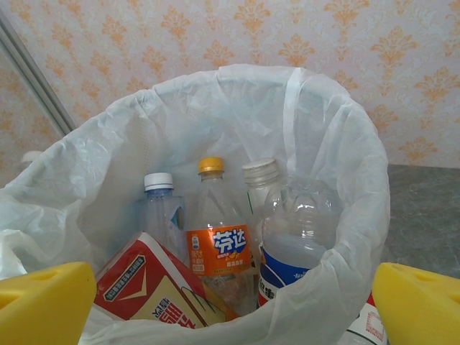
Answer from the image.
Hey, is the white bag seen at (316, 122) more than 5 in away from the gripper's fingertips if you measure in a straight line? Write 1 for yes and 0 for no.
1
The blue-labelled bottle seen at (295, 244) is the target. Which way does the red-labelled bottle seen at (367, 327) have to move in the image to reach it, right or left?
left
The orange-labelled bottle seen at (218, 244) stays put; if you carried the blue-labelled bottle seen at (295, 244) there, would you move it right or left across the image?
left
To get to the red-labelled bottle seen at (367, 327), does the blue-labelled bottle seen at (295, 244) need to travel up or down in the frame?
down
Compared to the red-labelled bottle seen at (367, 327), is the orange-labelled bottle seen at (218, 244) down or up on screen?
up
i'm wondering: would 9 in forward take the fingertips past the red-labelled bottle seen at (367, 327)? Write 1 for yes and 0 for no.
1
